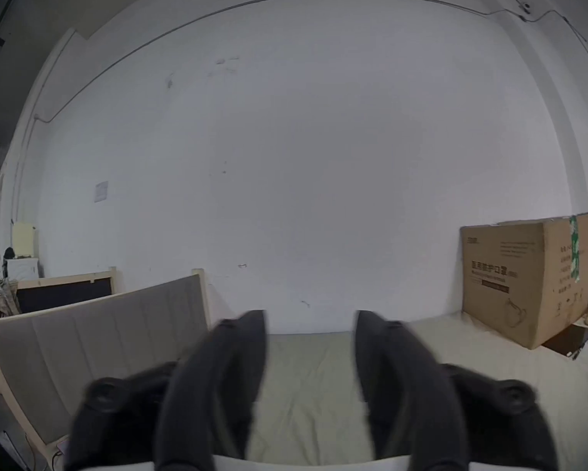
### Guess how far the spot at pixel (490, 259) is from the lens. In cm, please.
75.5 centimetres from the camera.

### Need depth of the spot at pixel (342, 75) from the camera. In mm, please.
I'd say 1115 millimetres.

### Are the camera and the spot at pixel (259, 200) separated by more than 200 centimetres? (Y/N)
N

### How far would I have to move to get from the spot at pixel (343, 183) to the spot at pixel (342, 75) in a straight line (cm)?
Straight line: 72.8 centimetres.

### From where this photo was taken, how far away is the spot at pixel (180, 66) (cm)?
131.8 centimetres.

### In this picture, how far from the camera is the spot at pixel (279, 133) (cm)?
117.9 centimetres.

